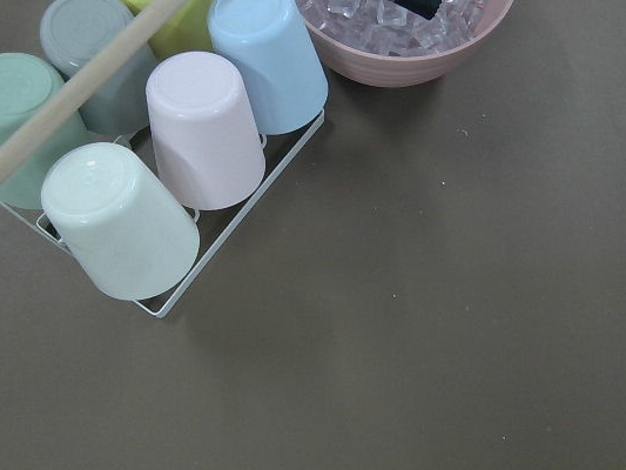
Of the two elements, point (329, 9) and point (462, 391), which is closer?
point (462, 391)

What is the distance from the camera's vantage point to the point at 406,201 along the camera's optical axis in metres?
0.470

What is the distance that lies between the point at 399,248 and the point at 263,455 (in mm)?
193

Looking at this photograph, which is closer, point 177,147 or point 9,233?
point 177,147

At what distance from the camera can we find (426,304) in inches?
17.35

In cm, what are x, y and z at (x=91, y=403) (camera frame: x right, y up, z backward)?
(-16.7, -12.7, -42.0)

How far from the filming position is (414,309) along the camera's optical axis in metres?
0.439

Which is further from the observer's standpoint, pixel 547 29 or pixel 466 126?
pixel 547 29

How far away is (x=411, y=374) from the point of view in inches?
16.67

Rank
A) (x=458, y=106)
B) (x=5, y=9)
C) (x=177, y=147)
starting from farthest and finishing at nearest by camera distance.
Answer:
(x=5, y=9) > (x=458, y=106) > (x=177, y=147)

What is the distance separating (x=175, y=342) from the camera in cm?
43.4

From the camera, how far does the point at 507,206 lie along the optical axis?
1.532 feet

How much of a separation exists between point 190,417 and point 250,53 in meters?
0.267

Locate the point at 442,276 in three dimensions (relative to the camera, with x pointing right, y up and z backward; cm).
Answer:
(10.7, -3.4, -44.8)

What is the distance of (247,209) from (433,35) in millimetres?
221

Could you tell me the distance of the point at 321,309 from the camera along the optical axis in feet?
1.445

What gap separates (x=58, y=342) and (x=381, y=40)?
1.182 ft

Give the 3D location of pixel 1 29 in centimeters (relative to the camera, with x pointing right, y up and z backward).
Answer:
(-29.8, 19.6, -53.1)

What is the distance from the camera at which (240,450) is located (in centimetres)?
40.8

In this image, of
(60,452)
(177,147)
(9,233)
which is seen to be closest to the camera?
(177,147)

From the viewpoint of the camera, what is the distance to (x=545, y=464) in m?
0.401

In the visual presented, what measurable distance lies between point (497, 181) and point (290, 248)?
0.191m

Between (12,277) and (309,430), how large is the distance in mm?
269
